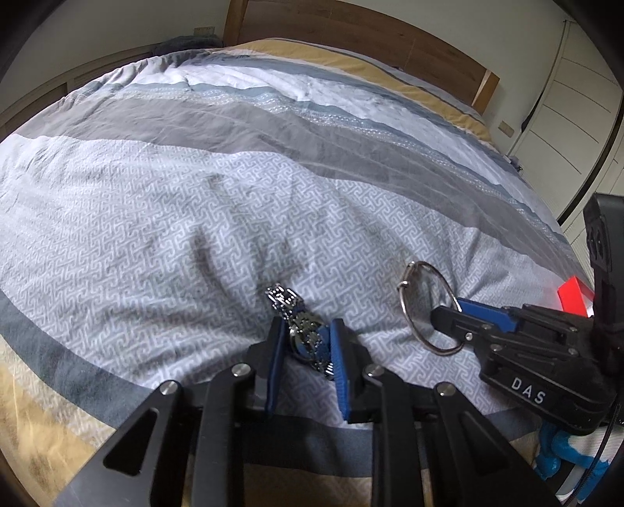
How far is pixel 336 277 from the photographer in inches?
4.89

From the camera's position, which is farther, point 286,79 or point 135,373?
point 286,79

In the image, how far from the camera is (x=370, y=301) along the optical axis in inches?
4.75

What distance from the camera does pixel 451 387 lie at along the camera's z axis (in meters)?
0.064

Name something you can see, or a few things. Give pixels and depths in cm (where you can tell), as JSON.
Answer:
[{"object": "patterned bed cover", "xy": [156, 203], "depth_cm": 12.4}, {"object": "red box", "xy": [573, 298]}, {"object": "plain silver bangle", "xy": [429, 308]}, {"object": "sparkly silver chain bracelet", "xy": [302, 326]}]

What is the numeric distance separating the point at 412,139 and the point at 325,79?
40.8 cm

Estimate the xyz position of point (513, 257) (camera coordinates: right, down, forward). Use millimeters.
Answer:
(235, -6, 202)

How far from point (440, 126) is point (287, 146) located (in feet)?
2.183

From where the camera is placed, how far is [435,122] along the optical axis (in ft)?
2.047

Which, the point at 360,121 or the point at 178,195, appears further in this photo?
the point at 360,121

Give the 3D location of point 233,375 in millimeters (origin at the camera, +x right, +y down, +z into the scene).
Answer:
(-26, 38, 72)

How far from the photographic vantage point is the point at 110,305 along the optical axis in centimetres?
8.2

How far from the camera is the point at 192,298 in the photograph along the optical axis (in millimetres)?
97

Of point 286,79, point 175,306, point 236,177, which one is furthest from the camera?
point 286,79

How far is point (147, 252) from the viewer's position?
0.338ft

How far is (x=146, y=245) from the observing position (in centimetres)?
10.5

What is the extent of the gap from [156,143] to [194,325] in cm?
18.2

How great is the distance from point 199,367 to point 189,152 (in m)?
0.167
